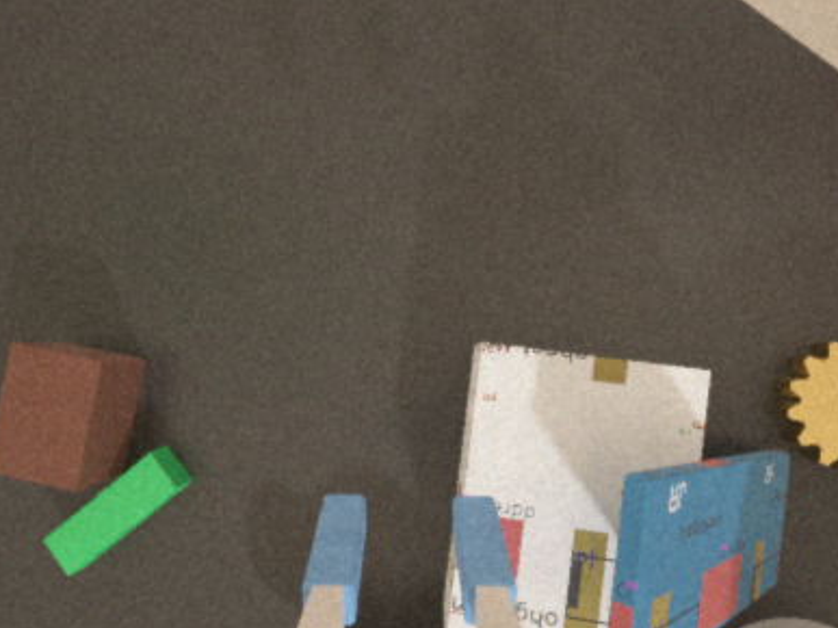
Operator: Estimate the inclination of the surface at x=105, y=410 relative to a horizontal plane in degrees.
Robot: 90°
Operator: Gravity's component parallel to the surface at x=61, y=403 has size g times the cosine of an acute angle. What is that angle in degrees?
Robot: 90°
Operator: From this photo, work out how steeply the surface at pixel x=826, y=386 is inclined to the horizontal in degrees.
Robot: 0°
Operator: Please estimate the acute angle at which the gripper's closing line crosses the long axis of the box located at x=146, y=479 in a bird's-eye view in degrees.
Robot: 39°
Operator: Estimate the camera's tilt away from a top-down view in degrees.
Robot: 5°
